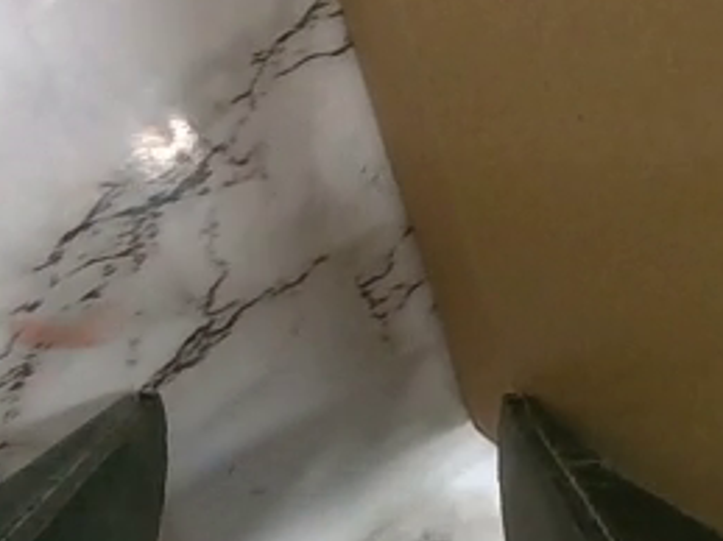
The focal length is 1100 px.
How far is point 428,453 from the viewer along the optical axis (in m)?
0.178

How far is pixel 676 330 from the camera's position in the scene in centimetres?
11.3

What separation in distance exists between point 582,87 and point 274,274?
62 millimetres

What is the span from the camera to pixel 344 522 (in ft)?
0.568

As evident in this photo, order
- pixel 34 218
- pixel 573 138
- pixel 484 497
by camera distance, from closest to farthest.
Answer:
1. pixel 573 138
2. pixel 34 218
3. pixel 484 497

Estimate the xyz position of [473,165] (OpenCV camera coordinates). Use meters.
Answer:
(0.014, -0.013, 0.138)

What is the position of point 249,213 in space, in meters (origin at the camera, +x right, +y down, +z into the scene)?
(-0.016, -0.008, 0.154)

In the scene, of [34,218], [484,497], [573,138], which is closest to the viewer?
[573,138]

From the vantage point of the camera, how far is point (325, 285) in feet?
0.531

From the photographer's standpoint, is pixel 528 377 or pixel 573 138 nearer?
pixel 573 138

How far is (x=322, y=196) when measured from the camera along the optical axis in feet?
0.520

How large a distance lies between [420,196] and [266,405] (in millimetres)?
38

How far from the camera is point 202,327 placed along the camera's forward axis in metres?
0.154

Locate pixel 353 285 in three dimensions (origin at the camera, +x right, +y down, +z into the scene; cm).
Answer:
(-0.1, 0.2, 16.4)

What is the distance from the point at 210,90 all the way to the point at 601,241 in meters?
0.058

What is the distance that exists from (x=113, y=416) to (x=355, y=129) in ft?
0.178

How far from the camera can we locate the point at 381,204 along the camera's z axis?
0.535 feet

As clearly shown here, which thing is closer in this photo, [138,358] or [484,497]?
[138,358]

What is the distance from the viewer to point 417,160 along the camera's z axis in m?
0.153

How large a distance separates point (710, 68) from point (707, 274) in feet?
0.071

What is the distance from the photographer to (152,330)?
5.94 inches
